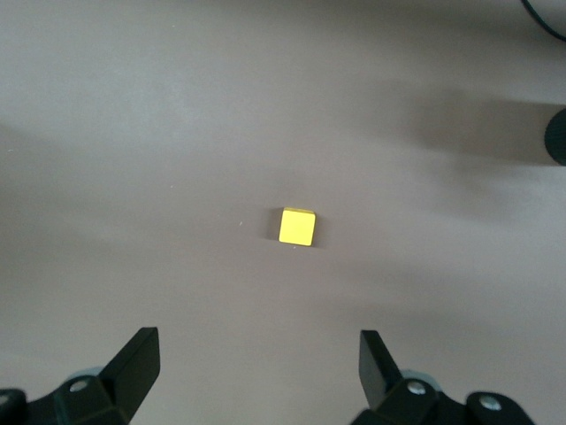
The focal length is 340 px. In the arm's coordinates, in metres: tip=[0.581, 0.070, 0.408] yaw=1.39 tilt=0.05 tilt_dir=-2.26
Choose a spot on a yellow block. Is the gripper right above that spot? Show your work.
Yellow block: pixel (297, 221)
Where the gripper would land: (285, 230)
Error right in the image ≈ 0.019 m
Error up in the image ≈ 0.014 m
Image right, in the arm's axes = (cos(yaw), sin(yaw)) = (cos(1.39), sin(1.39)) = (0.180, 0.984)
Image up, in the arm's axes = (-sin(yaw), cos(yaw)) = (-0.984, 0.180)
Move = error right × image right + error up × image up = 0.019 × (0.180, 0.984) + 0.014 × (-0.984, 0.180) = (-0.010, 0.021) m
Target = tip + move = (0.581, 0.070) + (-0.010, 0.021) = (0.571, 0.091) m
Distance to move = √((-0.010)² + 0.021²) = 0.023 m
Lined up (within 0.02 m)? 0.023 ≥ 0.02, so no
